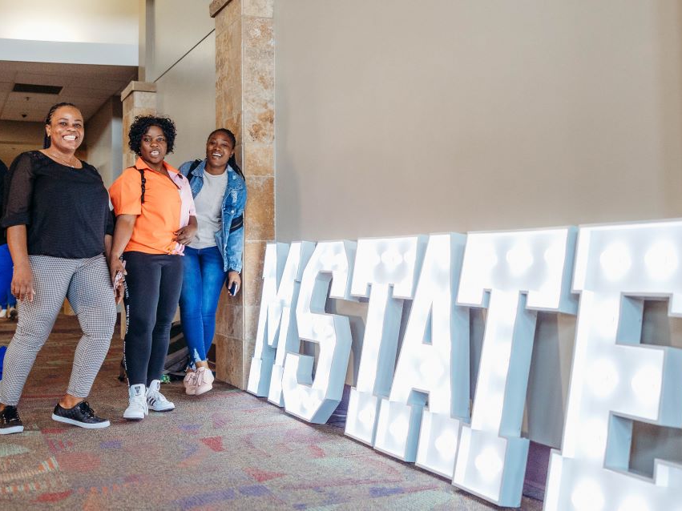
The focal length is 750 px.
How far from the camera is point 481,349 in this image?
9.10 feet

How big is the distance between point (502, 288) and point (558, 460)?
58 cm

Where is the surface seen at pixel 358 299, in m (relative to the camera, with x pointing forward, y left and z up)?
(3.45, -0.08, -0.20)

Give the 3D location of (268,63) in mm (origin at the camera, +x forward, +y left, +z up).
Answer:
(4567, 443, 1167)

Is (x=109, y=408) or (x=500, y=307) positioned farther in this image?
(x=109, y=408)

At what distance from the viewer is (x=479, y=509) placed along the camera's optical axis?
2.30 metres

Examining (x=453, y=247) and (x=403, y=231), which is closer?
(x=453, y=247)

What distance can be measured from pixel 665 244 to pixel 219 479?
164cm

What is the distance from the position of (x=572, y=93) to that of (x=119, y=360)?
15.0 feet

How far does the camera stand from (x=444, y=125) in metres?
3.00

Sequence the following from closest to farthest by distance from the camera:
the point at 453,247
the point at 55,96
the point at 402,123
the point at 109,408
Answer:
the point at 453,247, the point at 402,123, the point at 109,408, the point at 55,96

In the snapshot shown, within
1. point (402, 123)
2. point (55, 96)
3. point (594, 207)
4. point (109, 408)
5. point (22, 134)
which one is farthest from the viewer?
point (22, 134)

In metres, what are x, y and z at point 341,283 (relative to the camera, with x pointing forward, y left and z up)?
(3.48, 0.00, -0.13)

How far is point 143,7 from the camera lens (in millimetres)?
8171

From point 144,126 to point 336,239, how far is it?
112 cm

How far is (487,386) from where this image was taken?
97.2 inches

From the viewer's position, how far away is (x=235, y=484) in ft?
8.37

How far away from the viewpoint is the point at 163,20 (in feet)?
24.8

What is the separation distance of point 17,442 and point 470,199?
2136 mm

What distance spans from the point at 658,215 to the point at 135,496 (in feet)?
5.99

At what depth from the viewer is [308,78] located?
4147 mm

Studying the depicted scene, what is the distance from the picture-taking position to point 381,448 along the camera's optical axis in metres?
2.92
